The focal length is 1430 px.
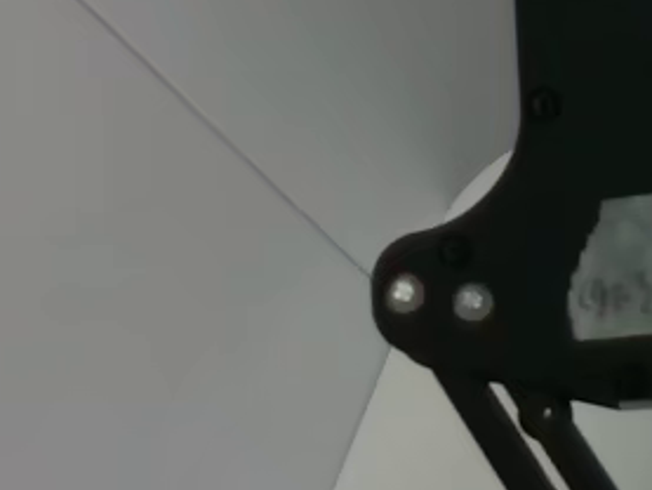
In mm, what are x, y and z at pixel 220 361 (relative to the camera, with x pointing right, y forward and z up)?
(-38, 513, -42)

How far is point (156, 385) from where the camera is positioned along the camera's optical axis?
1.627 ft

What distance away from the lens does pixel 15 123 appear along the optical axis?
1.598ft

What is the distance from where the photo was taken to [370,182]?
0.567 meters

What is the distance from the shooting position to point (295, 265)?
54.1cm

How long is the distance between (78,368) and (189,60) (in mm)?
126

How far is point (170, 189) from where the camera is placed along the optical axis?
0.516 metres

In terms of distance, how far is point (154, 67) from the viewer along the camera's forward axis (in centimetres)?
52.3

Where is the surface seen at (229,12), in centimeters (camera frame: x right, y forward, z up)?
(-3.7, 54.7, 8.8)

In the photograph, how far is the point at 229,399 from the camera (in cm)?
51.2

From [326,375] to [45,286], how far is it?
11.7 centimetres

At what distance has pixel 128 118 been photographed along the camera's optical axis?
512 mm

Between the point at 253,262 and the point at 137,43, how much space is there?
0.090 meters

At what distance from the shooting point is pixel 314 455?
1.733 feet

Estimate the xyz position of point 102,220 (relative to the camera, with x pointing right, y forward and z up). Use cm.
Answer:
(-7.8, 49.8, 0.9)
